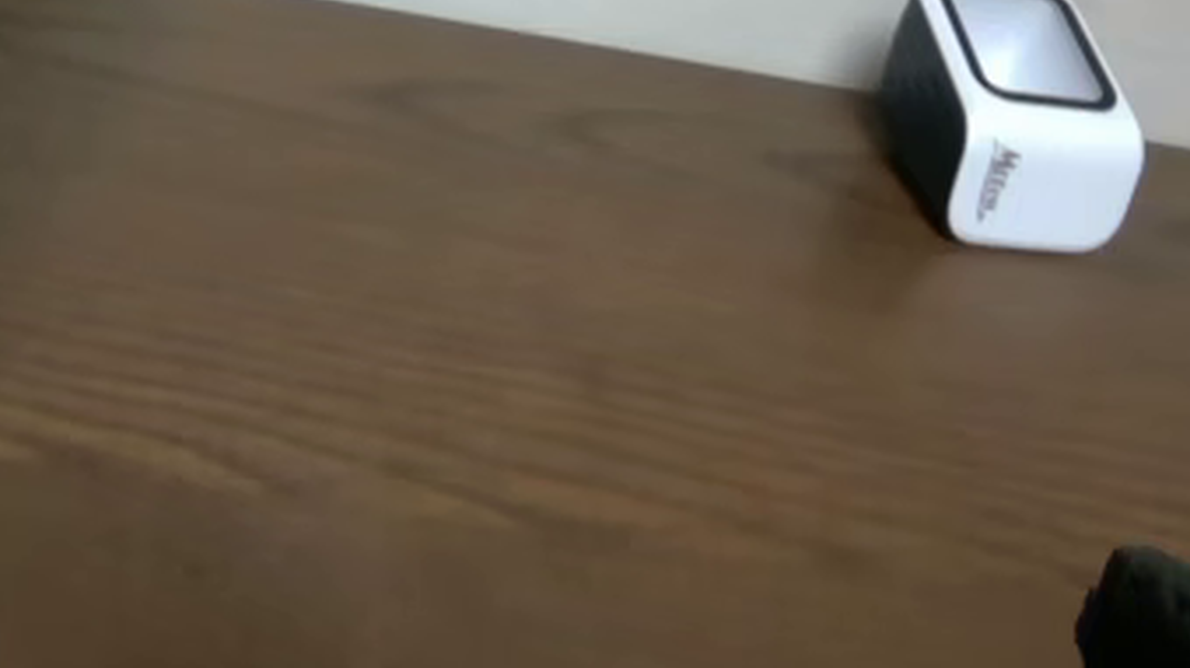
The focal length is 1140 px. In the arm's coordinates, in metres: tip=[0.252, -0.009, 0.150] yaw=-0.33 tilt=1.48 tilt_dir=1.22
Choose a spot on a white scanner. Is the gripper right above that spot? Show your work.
White scanner: pixel (1016, 110)
Going straight down, the gripper lands: below the image
Gap right in the image ≈ 0.227 m
Gap up in the image ≈ 0.367 m
Image right, in the arm's axes = (cos(yaw), sin(yaw)) = (cos(-0.33), sin(-0.33)) = (0.946, -0.324)
Image up, in the arm's axes = (-sin(yaw), cos(yaw)) = (0.324, 0.946)
Move = gap right × image right + gap up × image up = 0.227 × (0.946, -0.324) + 0.367 × (0.324, 0.946) = (0.334, 0.274) m
Goal = tip + move = (0.252, -0.009) + (0.334, 0.274) = (0.586, 0.265) m
Distance to move = √(0.334² + 0.274²) = 0.432 m
Lined up (within 0.02 m)? 0.432 ≥ 0.02, so no
